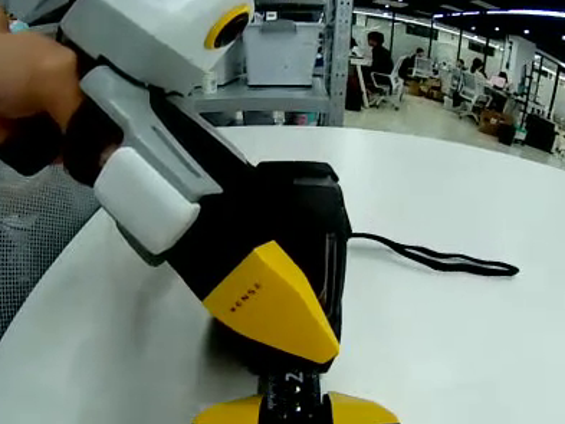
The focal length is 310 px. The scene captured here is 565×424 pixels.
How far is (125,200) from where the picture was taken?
0.092 metres

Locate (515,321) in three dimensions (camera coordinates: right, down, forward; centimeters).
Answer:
(15.6, 6.8, 14.9)

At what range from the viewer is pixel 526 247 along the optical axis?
0.218 metres

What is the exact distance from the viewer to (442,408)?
109 mm

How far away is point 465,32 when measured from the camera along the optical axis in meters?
4.577

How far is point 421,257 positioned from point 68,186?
34.9 centimetres

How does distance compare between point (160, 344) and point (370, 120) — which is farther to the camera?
point (370, 120)

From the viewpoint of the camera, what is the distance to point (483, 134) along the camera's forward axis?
3575 millimetres

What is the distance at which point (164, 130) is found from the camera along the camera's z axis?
0.367ft

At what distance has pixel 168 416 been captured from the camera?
11.1 cm

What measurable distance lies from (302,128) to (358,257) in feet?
1.048

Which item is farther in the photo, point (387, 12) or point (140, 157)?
point (387, 12)

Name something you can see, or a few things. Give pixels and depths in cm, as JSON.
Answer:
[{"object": "case", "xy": [302, 243], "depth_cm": 11.1}]

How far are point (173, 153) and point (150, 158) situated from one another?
0.038 ft

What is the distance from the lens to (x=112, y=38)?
88mm

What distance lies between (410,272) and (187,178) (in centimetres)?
16.2

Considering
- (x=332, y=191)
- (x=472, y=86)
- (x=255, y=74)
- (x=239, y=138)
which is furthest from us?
(x=472, y=86)

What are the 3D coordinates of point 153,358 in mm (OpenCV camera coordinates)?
(-70, 75, 138)
